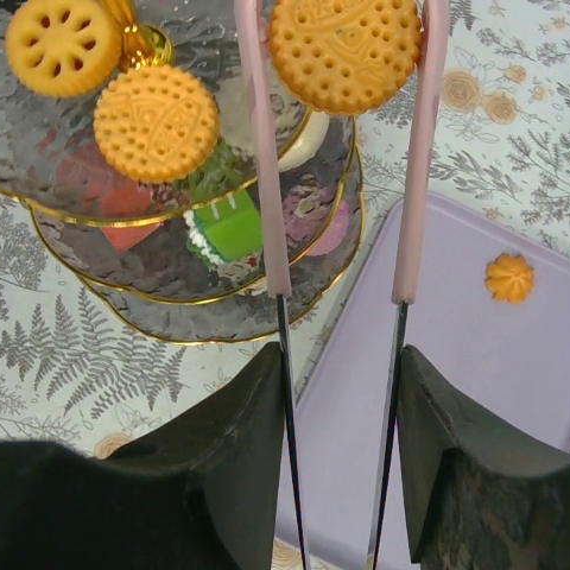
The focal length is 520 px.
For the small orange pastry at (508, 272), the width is 4.0 cm.
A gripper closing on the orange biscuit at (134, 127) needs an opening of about 4.6 cm.
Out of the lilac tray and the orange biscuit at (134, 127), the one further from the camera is the lilac tray.
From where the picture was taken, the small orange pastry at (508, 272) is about 43.3 cm away.
